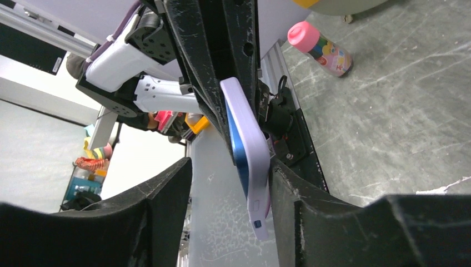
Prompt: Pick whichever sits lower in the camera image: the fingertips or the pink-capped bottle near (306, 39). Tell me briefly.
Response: The fingertips are lower in the camera image.

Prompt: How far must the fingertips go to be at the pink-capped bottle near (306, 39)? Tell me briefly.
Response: Distance from the claw tips to the pink-capped bottle near (306, 39) is estimated at 310 mm.

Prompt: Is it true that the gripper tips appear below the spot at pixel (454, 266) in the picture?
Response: No.

